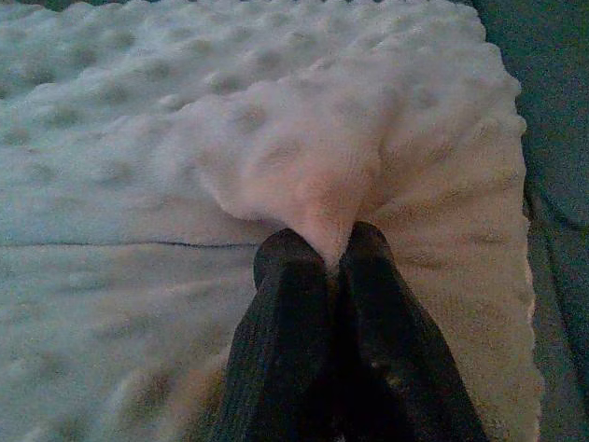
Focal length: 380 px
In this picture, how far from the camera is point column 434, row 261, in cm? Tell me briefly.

Point column 434, row 261 appears at a camera distance of 10.6 cm.

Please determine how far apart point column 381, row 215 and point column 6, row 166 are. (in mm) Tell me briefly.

The straight-line distance between point column 381, row 215 and point column 6, row 166 is 118 mm.

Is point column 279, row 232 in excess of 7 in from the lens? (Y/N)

N.

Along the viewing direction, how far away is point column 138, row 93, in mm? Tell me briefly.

The distance from the camera to point column 138, row 93 is 146 mm.

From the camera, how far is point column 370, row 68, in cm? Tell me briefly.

Point column 370, row 68 has a depth from the camera of 14.2 cm.

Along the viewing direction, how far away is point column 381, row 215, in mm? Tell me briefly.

The camera sees point column 381, row 215 at a depth of 109 mm.

